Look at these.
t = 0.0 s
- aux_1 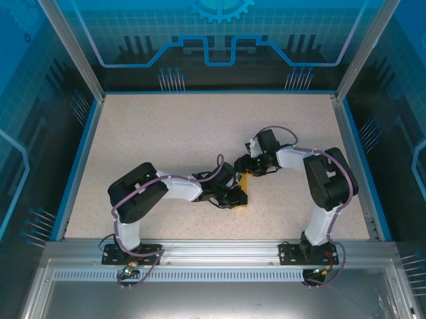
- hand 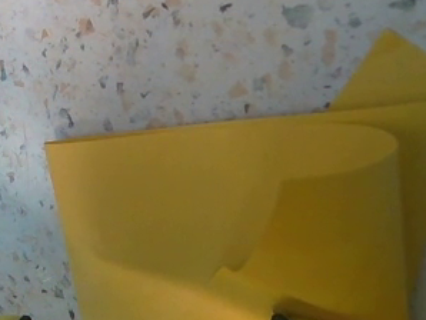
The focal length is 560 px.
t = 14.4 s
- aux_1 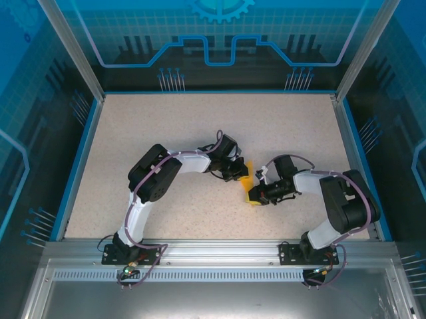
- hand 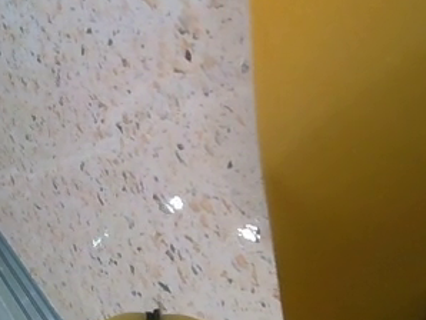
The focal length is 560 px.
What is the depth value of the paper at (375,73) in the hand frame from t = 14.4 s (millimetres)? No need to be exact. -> 65
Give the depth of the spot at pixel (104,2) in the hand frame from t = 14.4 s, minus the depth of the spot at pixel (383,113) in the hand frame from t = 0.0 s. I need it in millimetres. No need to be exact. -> 45
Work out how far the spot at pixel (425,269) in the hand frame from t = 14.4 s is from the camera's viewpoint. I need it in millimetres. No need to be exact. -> 72
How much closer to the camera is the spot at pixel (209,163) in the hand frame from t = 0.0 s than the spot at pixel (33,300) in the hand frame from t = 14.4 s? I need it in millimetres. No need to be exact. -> 213
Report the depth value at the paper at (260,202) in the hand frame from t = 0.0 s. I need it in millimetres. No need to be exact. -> 89
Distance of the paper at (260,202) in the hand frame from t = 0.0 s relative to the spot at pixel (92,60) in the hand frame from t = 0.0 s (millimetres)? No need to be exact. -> 43
